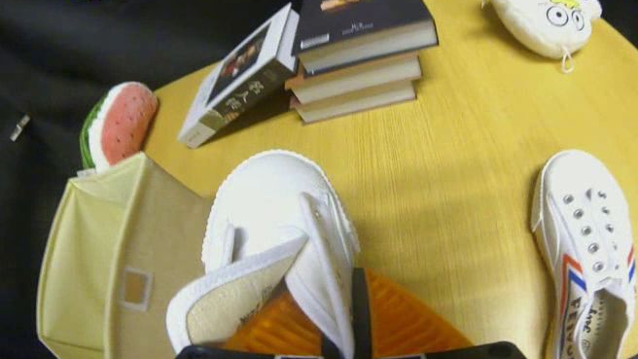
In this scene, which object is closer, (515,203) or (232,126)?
(515,203)

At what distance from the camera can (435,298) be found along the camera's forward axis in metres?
0.27

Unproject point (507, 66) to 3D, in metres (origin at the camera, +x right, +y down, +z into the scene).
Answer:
(0.252, -0.170, 0.349)

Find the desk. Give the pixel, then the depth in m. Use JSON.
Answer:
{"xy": [469, 174], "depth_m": 0.310}

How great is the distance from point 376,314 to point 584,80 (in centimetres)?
41.3

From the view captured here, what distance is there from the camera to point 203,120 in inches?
18.31

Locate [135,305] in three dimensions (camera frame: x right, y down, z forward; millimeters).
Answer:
(-145, 116, 202)

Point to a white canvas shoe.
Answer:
[279, 242]

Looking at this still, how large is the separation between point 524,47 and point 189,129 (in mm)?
540

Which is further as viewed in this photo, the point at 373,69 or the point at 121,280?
the point at 373,69

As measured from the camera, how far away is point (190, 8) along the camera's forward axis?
61.1 centimetres

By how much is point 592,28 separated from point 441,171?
388 millimetres

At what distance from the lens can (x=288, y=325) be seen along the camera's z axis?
0.332 feet

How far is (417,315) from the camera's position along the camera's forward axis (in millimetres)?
104

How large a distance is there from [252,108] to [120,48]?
0.52 metres

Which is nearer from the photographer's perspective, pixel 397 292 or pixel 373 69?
pixel 397 292

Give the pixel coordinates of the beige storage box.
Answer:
[109, 281]

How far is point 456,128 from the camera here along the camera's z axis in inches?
13.53

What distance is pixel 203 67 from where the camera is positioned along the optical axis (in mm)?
714

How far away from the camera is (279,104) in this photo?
502 mm
